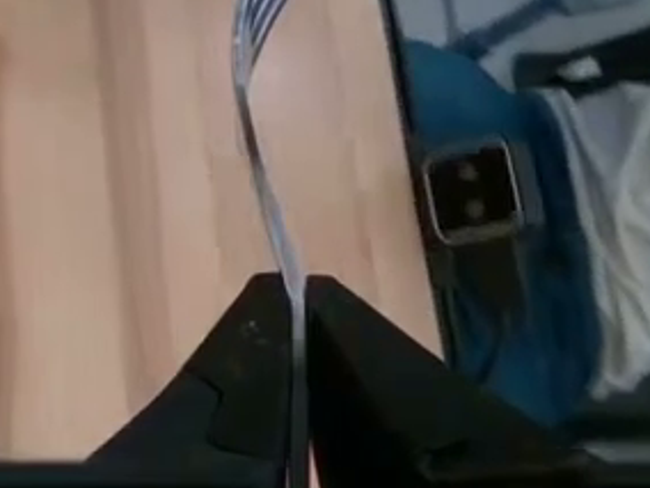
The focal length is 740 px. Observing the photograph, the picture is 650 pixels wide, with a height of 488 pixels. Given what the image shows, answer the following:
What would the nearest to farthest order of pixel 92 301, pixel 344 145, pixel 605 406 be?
pixel 92 301
pixel 344 145
pixel 605 406

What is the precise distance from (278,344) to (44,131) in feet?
0.551

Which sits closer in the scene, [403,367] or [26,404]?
[403,367]

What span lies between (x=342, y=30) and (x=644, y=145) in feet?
2.061

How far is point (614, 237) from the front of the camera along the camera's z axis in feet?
2.908

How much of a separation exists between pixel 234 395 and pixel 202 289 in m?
0.193

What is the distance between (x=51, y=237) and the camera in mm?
217

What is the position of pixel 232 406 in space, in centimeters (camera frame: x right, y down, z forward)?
(-0.9, 1.4, 6.7)

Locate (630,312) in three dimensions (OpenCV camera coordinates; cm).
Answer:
(33.3, 7.4, 88.1)

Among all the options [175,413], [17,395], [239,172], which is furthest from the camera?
[239,172]

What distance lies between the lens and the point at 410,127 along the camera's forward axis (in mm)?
387

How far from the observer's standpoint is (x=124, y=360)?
0.755 feet

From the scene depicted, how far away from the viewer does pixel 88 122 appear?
0.235 m

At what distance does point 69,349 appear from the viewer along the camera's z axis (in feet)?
0.706

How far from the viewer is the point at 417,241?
0.372 m

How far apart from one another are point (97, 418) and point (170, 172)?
0.088 meters

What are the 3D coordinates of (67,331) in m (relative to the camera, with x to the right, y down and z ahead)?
(-0.077, 0.026, 0.216)

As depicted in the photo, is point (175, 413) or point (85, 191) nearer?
point (175, 413)

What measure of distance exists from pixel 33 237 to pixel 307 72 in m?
0.162

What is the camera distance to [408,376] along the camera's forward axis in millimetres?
76

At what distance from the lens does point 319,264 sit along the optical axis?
12.29 inches

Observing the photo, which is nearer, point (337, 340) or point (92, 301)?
point (337, 340)

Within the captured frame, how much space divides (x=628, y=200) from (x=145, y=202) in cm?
74.8
